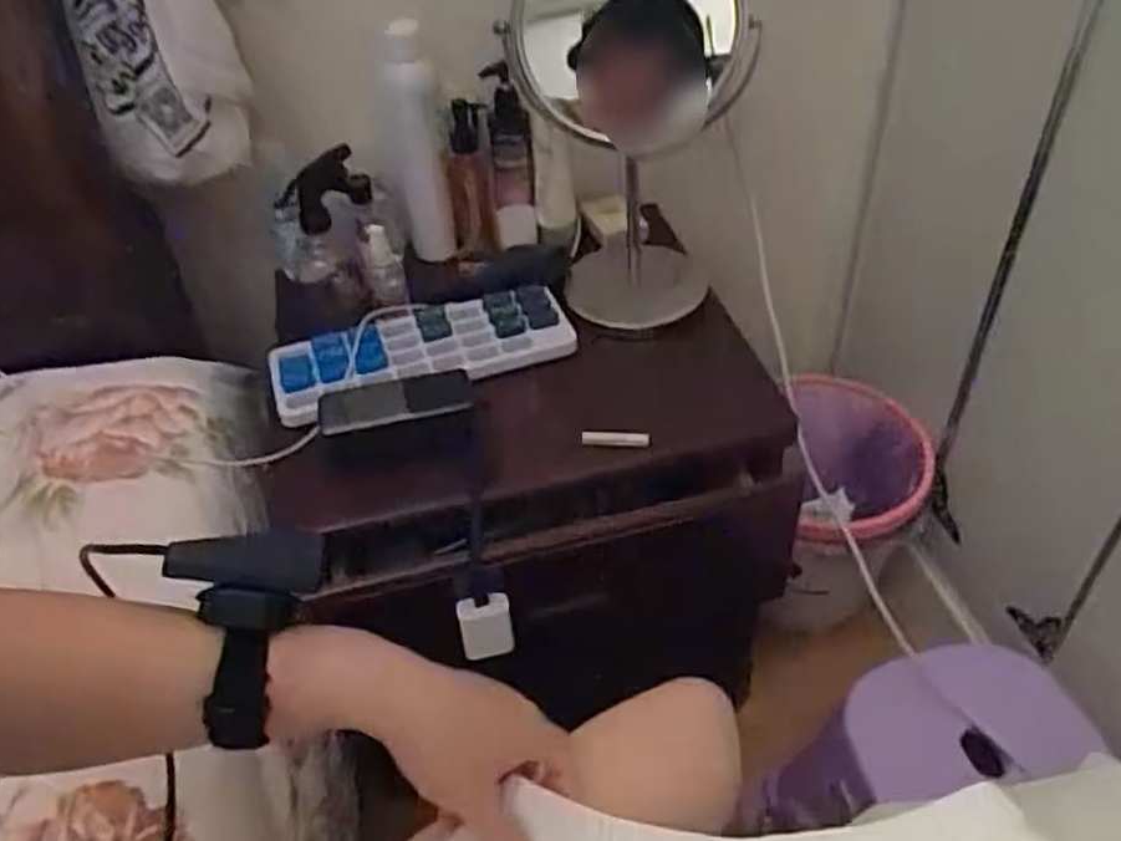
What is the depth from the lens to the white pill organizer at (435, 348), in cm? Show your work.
Edges: (271, 389), (564, 312)
True size parallel to the image plane ≈ 28.9 cm
Size in pixels = √((564 − 271)² + (389 − 312)²) = 303 px
Focal length ≈ 900 px
Depth = focal length × true size / size in pixels = 900 × 28.9 / 303 = 85.8 cm
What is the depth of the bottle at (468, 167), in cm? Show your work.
Edges: (459, 98), (476, 253)
True size parallel to the image plane ≈ 15.7 cm
Size in pixels = √((476 − 459)² + (253 − 98)²) = 156 px
Depth = focal length × true size / size in pixels = 900 × 15.7 / 156 = 90.6 cm
